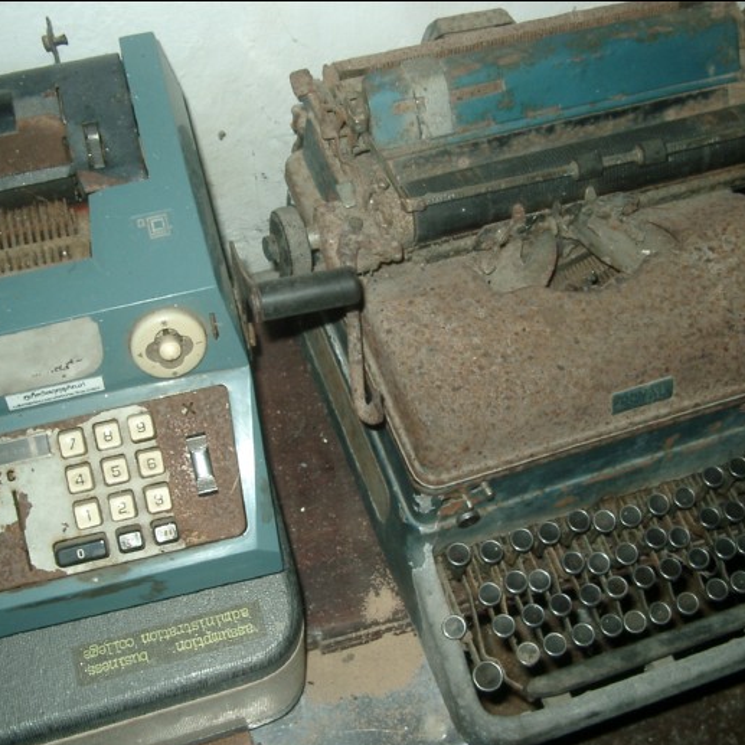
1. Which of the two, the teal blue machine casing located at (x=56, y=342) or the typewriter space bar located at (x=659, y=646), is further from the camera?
The typewriter space bar is the more distant one.
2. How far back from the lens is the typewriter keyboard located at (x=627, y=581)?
0.81 meters from the camera.
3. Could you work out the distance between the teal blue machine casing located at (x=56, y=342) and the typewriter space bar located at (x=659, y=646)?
It's about 0.41 meters.
